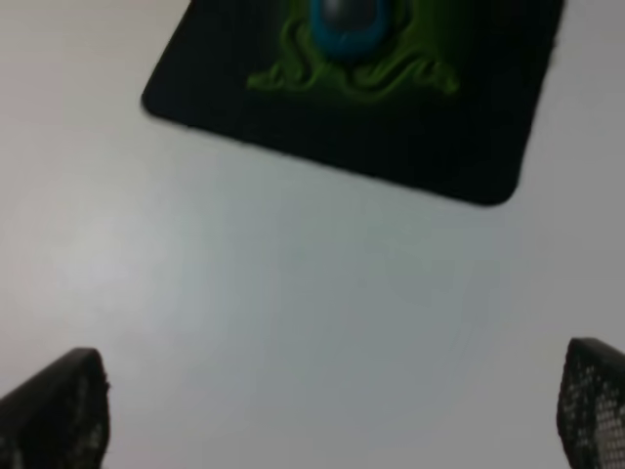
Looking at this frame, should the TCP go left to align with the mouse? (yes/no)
no

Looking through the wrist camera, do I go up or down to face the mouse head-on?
up

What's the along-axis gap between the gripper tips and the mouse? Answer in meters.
0.343 meters

